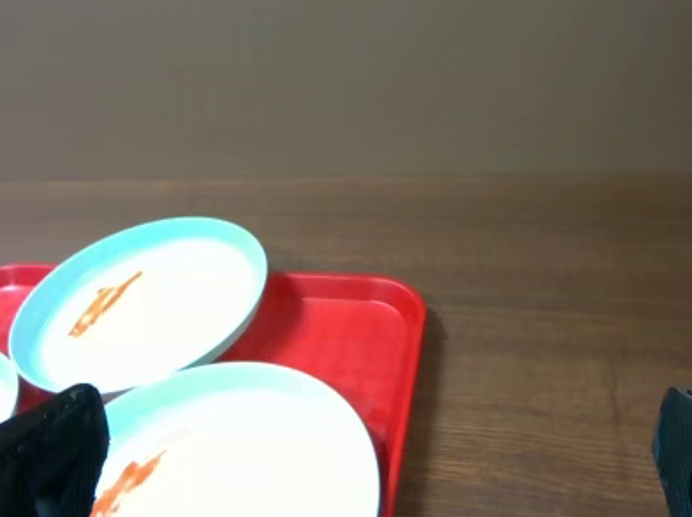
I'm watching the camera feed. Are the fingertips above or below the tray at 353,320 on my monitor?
Below.

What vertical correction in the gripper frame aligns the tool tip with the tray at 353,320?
Down: 17.7 centimeters.

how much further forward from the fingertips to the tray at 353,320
Approximately 26.8 centimeters.

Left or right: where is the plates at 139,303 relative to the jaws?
Left.

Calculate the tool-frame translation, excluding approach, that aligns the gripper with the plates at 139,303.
Left: 18.6 centimeters and down: 17.9 centimeters.

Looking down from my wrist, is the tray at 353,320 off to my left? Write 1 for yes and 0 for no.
1

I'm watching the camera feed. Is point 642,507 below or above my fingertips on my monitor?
Below.

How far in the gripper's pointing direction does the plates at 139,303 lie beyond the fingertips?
Approximately 29.2 centimeters.

